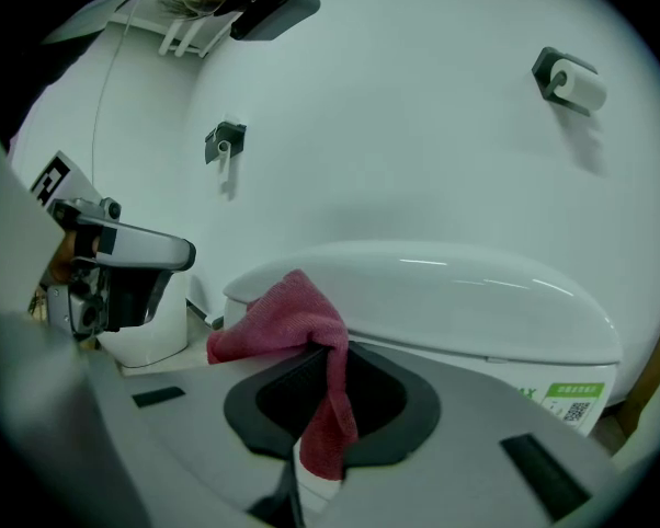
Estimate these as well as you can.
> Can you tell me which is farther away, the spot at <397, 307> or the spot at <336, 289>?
Looks like the spot at <336, 289>.
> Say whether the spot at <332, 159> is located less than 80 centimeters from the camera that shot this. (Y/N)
Y
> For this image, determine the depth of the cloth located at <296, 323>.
10.4 centimeters from the camera.
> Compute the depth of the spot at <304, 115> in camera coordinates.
I'd estimate 39.5 centimeters.
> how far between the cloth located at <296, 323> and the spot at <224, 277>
Somewhere around 85.4 centimeters.
